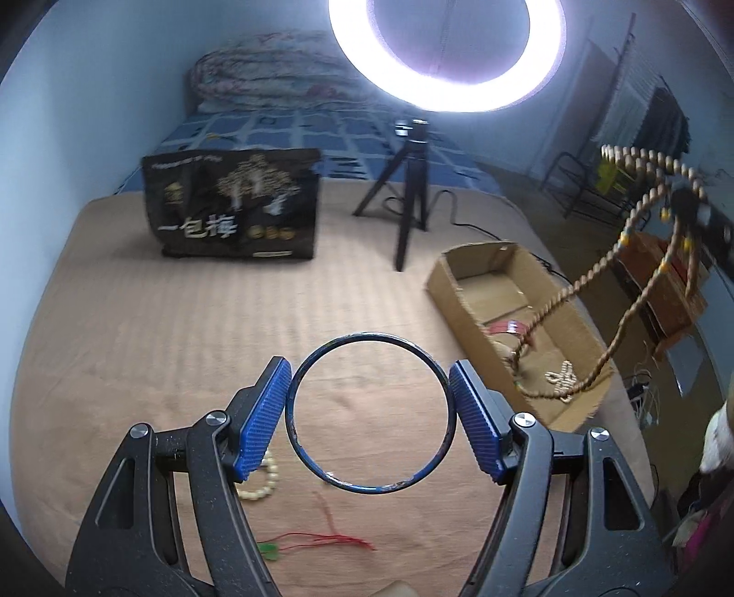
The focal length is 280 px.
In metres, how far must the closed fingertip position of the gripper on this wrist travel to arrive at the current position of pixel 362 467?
0.154

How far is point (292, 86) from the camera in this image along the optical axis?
797 mm

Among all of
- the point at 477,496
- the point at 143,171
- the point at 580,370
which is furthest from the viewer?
the point at 580,370

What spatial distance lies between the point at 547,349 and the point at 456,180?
0.487 meters

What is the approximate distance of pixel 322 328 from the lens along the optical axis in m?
0.309

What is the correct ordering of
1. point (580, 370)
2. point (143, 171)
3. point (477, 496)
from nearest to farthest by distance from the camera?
point (477, 496)
point (143, 171)
point (580, 370)

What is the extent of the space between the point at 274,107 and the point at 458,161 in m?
0.683

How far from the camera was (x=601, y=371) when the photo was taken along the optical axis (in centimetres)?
27.3

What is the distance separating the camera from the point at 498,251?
389mm

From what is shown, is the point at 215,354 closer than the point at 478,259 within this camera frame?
Yes

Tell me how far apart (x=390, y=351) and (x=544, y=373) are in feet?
0.699

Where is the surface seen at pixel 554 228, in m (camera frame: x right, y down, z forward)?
(1.084, -0.360, 1.353)

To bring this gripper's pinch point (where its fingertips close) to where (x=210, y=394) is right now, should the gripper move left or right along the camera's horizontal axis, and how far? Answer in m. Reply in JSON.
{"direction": "left", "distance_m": 0.154}

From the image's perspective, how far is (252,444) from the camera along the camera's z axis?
69 millimetres

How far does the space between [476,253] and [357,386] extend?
0.240 meters

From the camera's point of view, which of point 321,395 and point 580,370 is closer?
point 321,395

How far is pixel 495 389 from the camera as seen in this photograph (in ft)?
0.890

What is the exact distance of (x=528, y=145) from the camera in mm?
1634

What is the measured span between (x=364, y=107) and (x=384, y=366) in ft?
3.505

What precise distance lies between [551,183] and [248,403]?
2.514 m

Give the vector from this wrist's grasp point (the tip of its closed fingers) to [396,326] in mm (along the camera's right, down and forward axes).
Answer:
(34, 8, 199)

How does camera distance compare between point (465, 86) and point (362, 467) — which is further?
point (465, 86)

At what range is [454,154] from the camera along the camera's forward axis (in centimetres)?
82.0

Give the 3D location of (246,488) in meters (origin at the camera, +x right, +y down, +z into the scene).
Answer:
(-0.106, 0.174, 0.185)

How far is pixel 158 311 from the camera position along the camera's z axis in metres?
0.273

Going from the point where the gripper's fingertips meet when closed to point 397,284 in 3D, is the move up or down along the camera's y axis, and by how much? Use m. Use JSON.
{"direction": "up", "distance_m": 0.042}

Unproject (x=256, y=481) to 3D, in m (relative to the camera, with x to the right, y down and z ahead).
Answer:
(-0.098, 0.167, 0.192)
